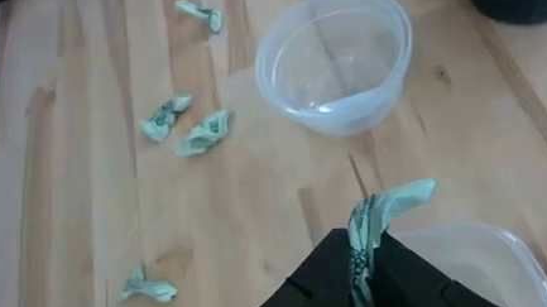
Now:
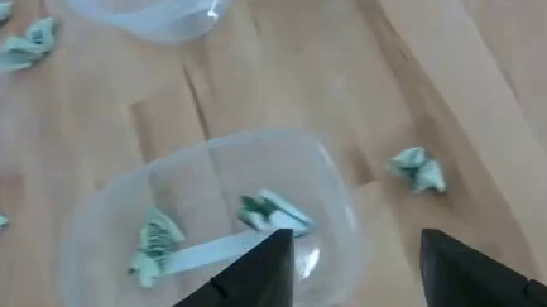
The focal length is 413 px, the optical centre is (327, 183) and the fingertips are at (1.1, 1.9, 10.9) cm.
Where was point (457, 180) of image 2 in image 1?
out of view
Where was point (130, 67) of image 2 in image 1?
[298, 154]
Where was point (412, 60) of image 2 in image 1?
out of view
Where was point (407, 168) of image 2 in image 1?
out of view
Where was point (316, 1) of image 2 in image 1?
[478, 101]
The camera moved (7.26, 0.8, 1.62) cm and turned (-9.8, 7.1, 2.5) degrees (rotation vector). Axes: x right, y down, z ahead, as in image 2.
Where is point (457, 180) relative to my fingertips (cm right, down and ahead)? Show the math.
Same point in image 1: out of view, so can't triangulate
Depth: about 22.3 cm
Right of the camera = (x - centre x) * depth / focal length = (457 - 327) * 22.3 / 413 = 7.0 cm
Down from the camera = (y - centre y) * depth / focal length = (180 - 183) * 22.3 / 413 = -0.2 cm
From the fingertips = (right, down, depth) - fingertips = (7.0, -0.2, 22.3) - (1.1, 1.9, 10.9) = (5.9, -2.1, 11.4) cm
Between the fingers? no
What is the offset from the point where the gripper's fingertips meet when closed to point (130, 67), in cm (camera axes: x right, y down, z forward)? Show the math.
Same point in image 1: (298, 154)
Lens distortion: small
With the camera's turn undone = (298, 154) rotated by (9.8, -7.1, -2.5) degrees = (241, 83)
Parallax in x = 241 - 130 = 111 px
Pixels from centre = 241 - 327 = -86 px
Depth = (focal length * move right - pixels from centre * move ahead) / parallax = (413 * 7.26 - (-86) * 1.62) / 111 = (2998.38 - (-139.32)) / 111 = 3137.7 / 111 = 28.3 cm
Right of the camera = (x - centre x) * depth / focal length = (130 - 327) * 28.3 / 413 = -13.5 cm
Down from the camera = (y - centre y) * depth / focal length = (67 - 183) * 28.3 / 413 = -7.9 cm
From the fingertips = (right, down, depth) - fingertips = (-13.5, -7.9, 28.3) - (1.1, 1.9, 10.9) = (-14.6, -9.8, 17.4) cm
Between the fingers? no
